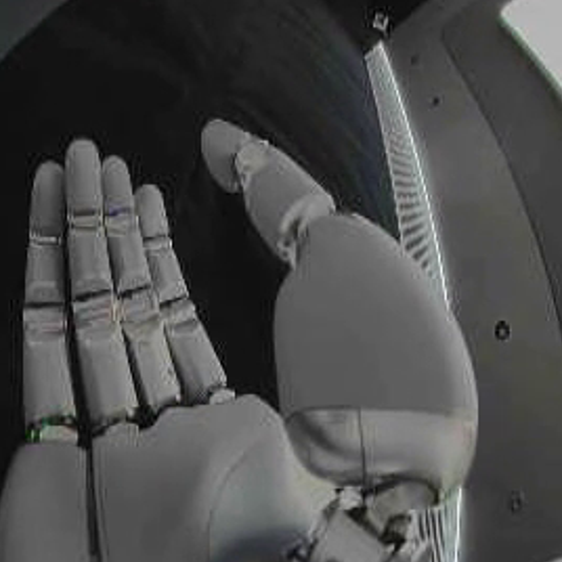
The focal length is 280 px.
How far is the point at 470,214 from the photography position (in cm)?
163.9

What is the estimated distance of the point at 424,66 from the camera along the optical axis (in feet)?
7.176

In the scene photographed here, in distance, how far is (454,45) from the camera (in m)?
1.940

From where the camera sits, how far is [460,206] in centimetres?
170.8

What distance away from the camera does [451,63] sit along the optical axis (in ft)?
6.364

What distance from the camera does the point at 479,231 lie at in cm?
157.2

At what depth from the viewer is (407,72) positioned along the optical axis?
2.339 m

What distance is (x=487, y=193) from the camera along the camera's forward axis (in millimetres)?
1565
